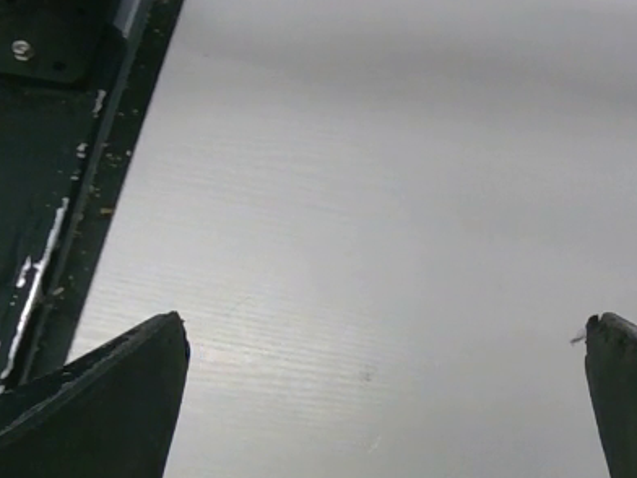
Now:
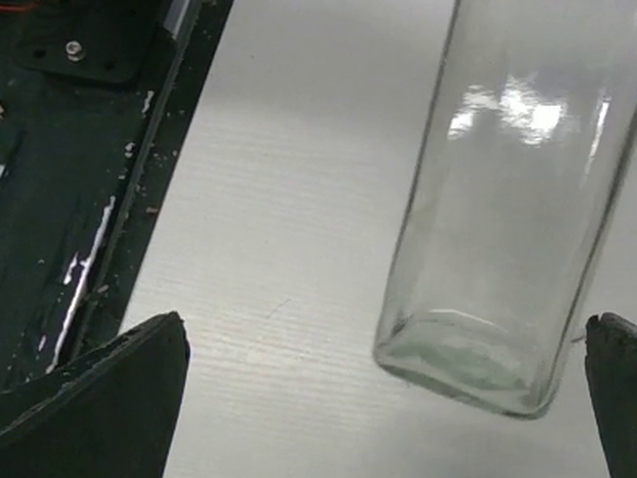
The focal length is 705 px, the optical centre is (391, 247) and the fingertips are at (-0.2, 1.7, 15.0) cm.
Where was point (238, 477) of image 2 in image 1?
[199, 475]
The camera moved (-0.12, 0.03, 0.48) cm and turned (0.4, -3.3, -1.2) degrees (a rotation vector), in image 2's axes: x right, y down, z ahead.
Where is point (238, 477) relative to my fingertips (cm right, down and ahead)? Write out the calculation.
Match in image 1: (199, 475)
Lens distortion: small
Corrected for the turn = (199, 475) rotated by (-0.4, 3.3, 1.2) degrees = (237, 474)
Parallax in y = 474 - 477 = -3 px, too small to triangulate
Depth: about 32.0 cm
Right of the camera = (x - centre x) * depth / focal length = (238 - 391) * 32.0 / 705 = -6.9 cm
Down from the camera = (y - centre y) * depth / focal length = (477 - 247) * 32.0 / 705 = 10.4 cm
Offset = (right, down, depth) - fingertips = (-6.9, 10.4, 32.0) - (-0.2, 1.7, 15.0) = (-6.7, 8.7, 17.0) cm
Would closing now pinch that exact spot? no
